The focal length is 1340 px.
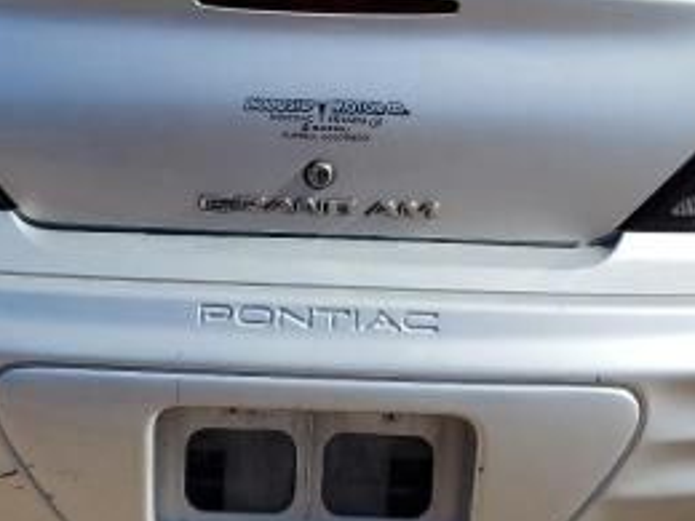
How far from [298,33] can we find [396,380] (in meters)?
0.47

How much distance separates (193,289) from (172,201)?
0.14 meters

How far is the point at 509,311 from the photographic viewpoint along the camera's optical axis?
1.77m

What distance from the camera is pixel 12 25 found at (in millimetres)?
1766

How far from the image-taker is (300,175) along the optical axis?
1795 millimetres

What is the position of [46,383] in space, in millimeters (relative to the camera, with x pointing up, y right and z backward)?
(-158, -387, -1713)

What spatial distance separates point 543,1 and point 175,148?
532 millimetres

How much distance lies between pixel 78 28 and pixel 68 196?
0.23 meters

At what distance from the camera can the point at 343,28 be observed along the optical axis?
1779 mm

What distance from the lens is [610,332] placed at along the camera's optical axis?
1.78 meters

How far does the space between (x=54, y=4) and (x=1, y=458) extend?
0.61 m

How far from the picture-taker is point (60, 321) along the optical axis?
67.6 inches

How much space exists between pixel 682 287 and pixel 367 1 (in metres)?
0.57

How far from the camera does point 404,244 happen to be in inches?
72.1

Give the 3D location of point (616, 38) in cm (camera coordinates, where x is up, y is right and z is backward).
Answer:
(30, 36, -182)

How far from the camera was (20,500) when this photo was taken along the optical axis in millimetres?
1806

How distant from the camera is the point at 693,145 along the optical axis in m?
1.85

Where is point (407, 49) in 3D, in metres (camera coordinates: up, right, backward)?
(0.28, 0.08, -1.78)
